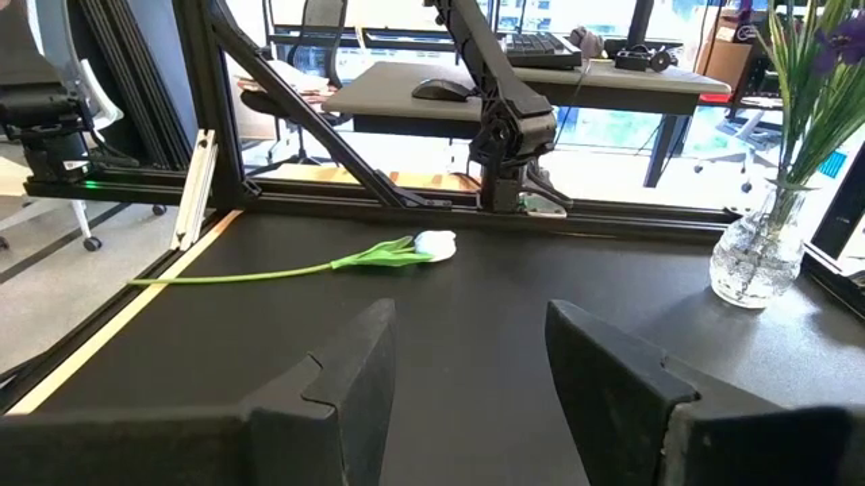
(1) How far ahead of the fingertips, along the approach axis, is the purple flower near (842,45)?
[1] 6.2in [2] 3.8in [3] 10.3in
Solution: [3]
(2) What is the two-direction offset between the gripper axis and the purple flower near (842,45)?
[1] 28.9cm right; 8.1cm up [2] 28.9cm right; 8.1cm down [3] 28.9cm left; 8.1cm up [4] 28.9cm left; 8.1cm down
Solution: [1]
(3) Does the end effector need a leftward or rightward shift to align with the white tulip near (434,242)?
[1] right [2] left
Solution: [2]
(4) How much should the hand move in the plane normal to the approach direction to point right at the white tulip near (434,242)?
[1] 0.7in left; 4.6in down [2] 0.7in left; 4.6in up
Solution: [1]
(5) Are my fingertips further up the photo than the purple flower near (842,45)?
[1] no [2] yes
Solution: [1]
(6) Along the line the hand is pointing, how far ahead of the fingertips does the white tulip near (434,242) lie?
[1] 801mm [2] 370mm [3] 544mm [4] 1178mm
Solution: [2]
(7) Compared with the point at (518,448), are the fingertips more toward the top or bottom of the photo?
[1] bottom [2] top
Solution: [2]
